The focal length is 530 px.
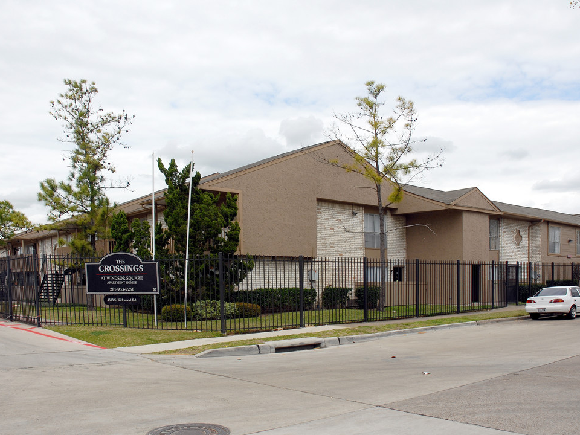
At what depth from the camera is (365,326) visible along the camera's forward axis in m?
17.1

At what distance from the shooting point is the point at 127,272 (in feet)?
51.1

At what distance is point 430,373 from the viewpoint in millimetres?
9526

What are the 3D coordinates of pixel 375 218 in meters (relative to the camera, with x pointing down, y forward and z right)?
(0.05, 29.13, 4.66)

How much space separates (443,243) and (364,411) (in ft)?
75.2

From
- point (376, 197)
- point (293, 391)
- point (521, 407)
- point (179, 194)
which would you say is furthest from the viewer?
point (376, 197)

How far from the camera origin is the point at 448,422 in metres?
6.34

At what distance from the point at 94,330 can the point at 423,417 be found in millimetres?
11436

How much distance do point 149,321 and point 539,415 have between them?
570 inches

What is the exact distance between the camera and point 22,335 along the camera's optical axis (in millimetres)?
14741

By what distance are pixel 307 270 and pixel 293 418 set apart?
57.5ft

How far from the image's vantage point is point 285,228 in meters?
23.5

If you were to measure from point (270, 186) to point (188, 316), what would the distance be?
7.43 m

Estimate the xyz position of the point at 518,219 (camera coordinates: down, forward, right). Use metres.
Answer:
(0.13, 33.52, 14.37)

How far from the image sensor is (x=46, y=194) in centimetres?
2365

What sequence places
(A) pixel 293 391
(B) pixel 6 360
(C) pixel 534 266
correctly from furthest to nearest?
(C) pixel 534 266, (B) pixel 6 360, (A) pixel 293 391

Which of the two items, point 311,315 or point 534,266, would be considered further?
point 534,266

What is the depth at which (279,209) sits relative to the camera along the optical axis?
76.3 ft

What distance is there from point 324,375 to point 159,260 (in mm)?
7282

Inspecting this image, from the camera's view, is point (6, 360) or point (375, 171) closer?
point (6, 360)

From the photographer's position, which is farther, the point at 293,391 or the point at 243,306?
the point at 243,306

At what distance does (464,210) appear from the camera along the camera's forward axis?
2797cm

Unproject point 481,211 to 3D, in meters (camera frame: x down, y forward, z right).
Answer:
(-0.34, 28.90, 10.39)
